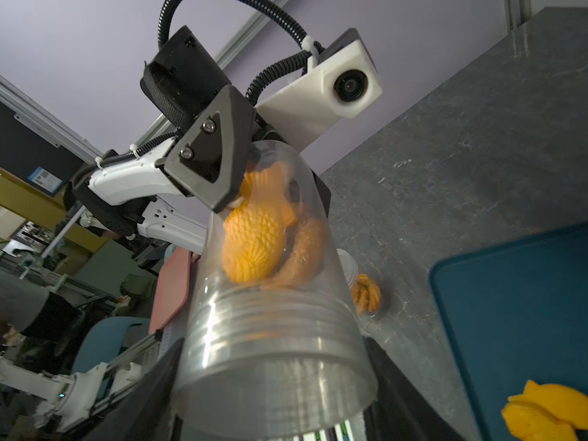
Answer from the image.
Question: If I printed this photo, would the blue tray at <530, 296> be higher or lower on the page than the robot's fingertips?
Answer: higher

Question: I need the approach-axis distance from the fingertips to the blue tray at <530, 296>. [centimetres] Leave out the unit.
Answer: 17.1

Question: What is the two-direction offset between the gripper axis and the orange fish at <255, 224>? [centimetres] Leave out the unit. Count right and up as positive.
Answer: -0.7, 3.9

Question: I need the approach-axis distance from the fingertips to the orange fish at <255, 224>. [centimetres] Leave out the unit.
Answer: 2.7

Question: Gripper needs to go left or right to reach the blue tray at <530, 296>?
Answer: right

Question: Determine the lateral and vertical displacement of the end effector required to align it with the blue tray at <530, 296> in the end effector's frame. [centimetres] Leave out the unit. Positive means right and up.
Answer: 31.9, -13.4

